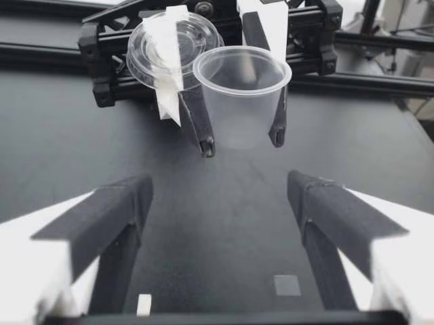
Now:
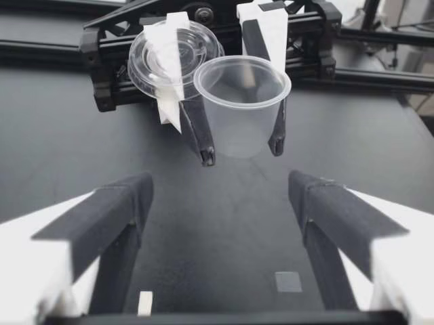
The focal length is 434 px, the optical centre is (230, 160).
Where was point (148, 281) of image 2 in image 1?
[147, 284]
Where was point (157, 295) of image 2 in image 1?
[156, 298]
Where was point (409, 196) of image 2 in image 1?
[408, 200]
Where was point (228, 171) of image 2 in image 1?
[227, 174]
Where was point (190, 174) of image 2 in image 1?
[189, 177]
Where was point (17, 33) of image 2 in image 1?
[17, 35]
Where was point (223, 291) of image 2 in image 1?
[222, 294]
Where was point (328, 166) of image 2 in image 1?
[327, 169]
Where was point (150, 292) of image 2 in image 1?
[149, 295]
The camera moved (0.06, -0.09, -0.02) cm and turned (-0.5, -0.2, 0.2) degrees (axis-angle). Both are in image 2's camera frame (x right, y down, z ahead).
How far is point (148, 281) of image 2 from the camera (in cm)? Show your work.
Match in image 1: (147, 284)
Lens distortion: small
Without the rotation = (147, 284) rotated by (0.5, 0.2, -0.2) degrees = (149, 280)
Parallax in x = 149 - 148 = 1 px, too small to triangulate
Depth ~ 31.8 cm
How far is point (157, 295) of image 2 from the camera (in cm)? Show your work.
Match in image 1: (156, 298)
Lens distortion: small
Without the rotation = (156, 298) rotated by (0.5, 0.2, -0.2) degrees = (158, 294)
Parallax in x = 158 - 157 = 1 px, too small to triangulate
Depth ~ 31.0 cm
